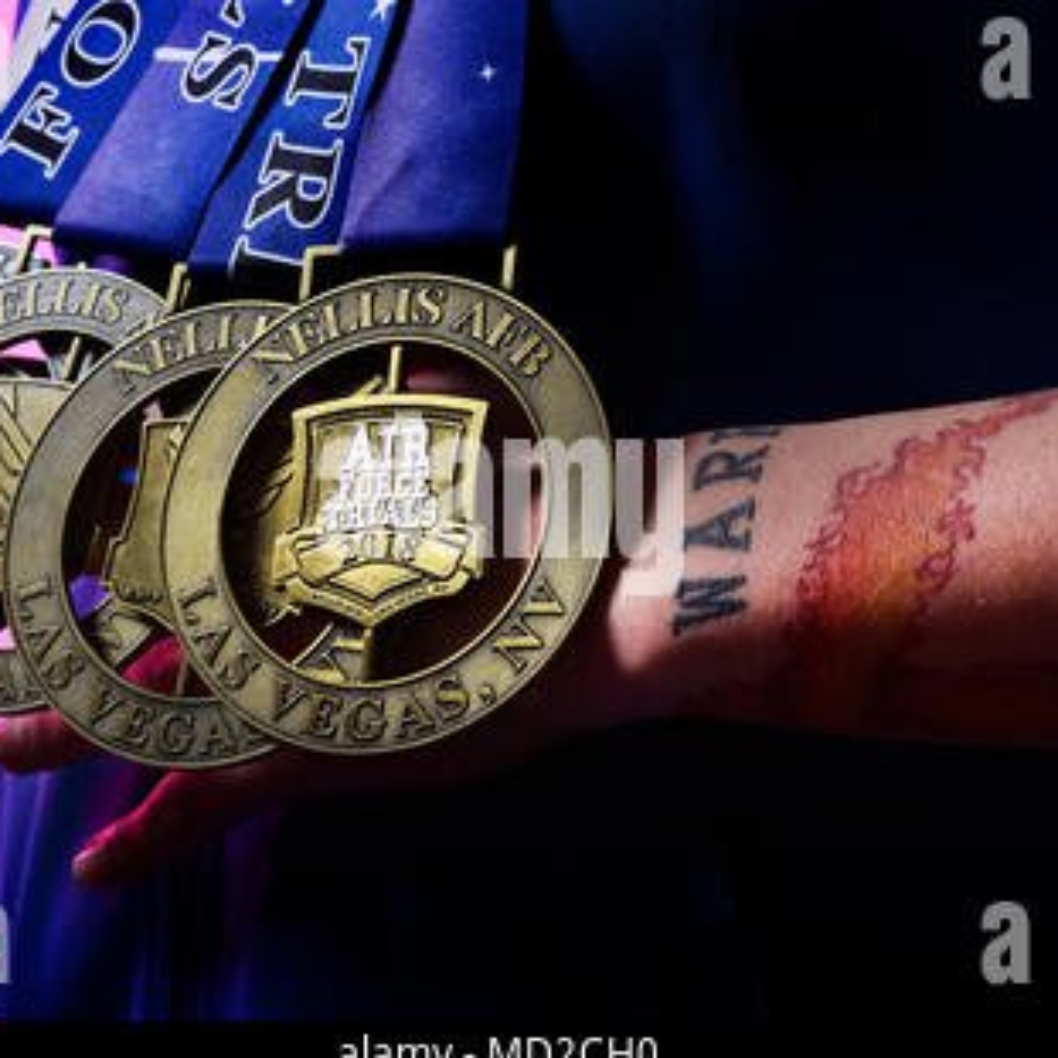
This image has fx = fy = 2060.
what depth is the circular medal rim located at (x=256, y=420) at 0.340 m
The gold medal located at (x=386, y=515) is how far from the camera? 0.329 m
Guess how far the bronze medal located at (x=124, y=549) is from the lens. 0.350 m
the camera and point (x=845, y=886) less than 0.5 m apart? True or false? True
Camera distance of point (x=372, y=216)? 0.346 m
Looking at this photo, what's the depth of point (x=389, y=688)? 0.322 m
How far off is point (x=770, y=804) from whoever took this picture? 0.346 m
